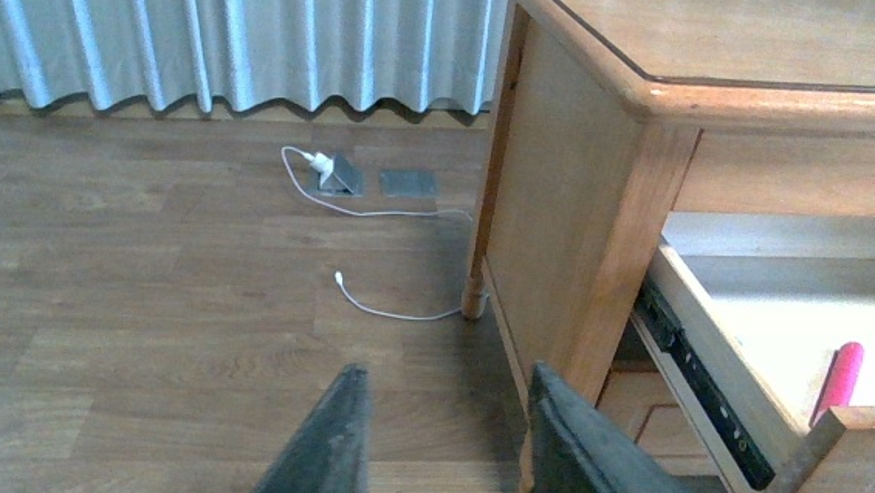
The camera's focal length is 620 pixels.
### What's the left-right separation from the fingertips to the drawer at pixel 748,371 (mm)? Positive means right.
204

### Teleop check — nudging the hand 130 mm forward, would it still be short of the drawer at pixel 748,371?
Yes.

